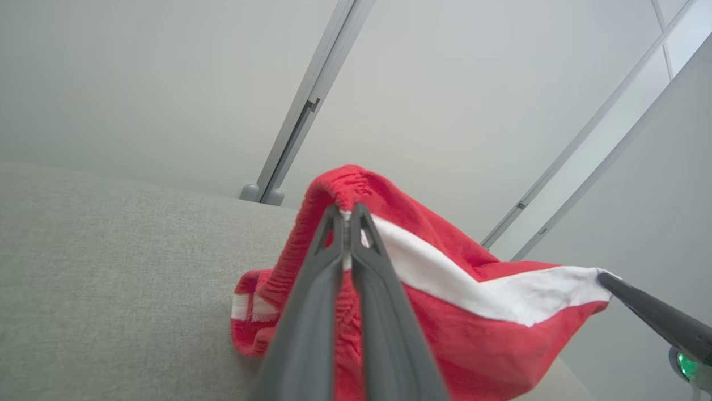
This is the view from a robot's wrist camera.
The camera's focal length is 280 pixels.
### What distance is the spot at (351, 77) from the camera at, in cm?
64.9

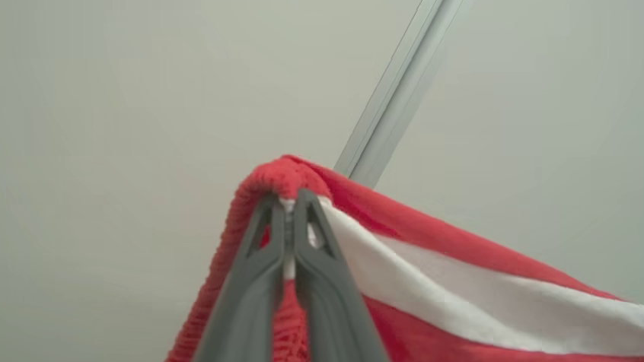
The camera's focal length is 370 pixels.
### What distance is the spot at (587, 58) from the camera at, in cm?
62.6

